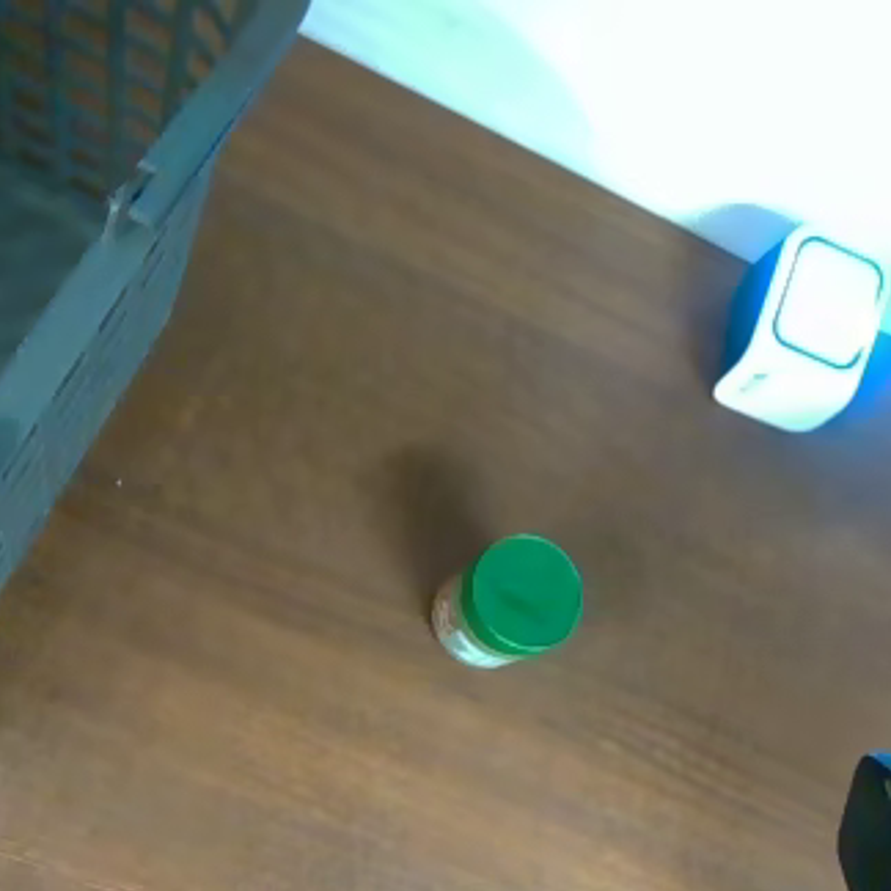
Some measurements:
- In this image, how far are the gripper's fingertips from the jar at (x=507, y=606)? A rough figure will do.
- 400 millimeters.
